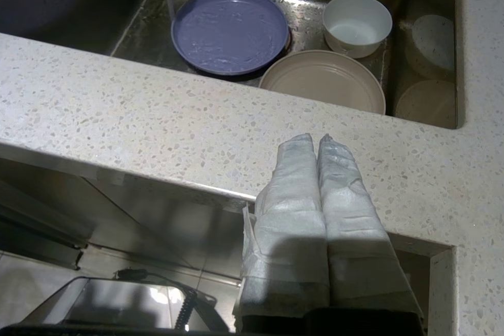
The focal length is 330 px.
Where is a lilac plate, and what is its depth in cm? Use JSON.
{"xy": [230, 31], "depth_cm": 57.2}
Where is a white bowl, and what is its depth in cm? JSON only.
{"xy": [356, 25], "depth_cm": 60.0}
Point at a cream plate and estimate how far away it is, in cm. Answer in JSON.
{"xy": [322, 79], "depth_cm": 54.6}
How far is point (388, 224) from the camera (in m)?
0.227
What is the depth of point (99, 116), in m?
0.255
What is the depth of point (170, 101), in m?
0.264
